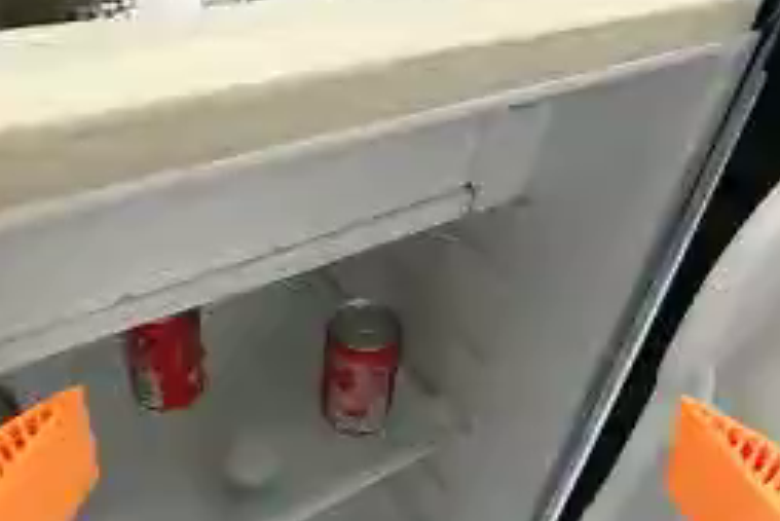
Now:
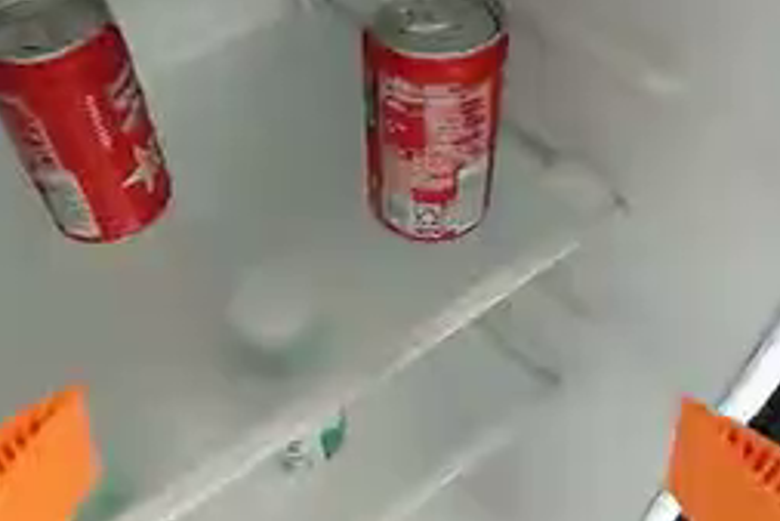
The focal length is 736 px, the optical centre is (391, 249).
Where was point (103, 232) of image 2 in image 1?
[164, 404]
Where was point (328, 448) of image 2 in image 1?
out of view
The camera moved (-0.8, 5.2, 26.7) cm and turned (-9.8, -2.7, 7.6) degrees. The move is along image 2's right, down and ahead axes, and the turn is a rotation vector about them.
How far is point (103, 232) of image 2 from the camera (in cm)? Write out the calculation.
Match in image 1: (164, 404)
Lens distortion: small
Without the rotation = (164, 404) rotated by (9.8, 2.7, -7.6) degrees = (220, 300)
Parallax in x = 220 − 103 = 117 px
Pixels from centre = 220 − 391 = -171 px
Depth = (focal length × move right − pixels from centre × move ahead) ÷ parallax = (736 × (-0.8) − (-171) × 26.7) ÷ 117 = (-588.8 − (-4565.7)) ÷ 117 = 3976.9 ÷ 117 = 34.0 cm
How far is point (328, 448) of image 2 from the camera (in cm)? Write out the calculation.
Match in image 1: out of view, so can't triangulate
Depth by eye ≈ 44.4 cm
